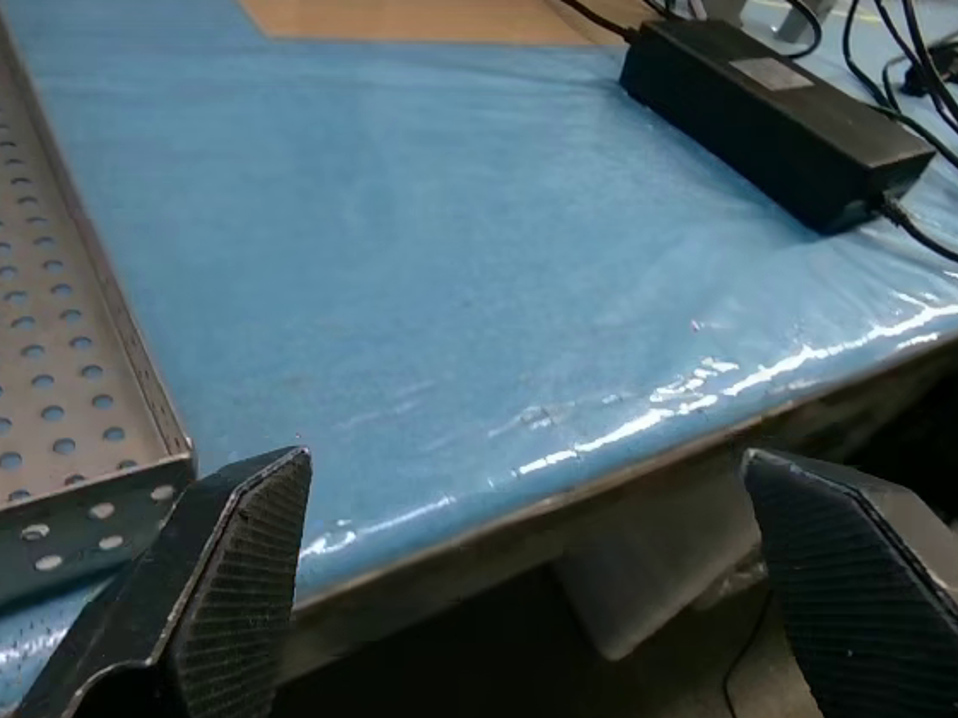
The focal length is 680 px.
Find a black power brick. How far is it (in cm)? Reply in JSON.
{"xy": [779, 127], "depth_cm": 40.2}
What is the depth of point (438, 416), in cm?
23.6
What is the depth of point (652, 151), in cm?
42.5
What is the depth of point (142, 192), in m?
0.282
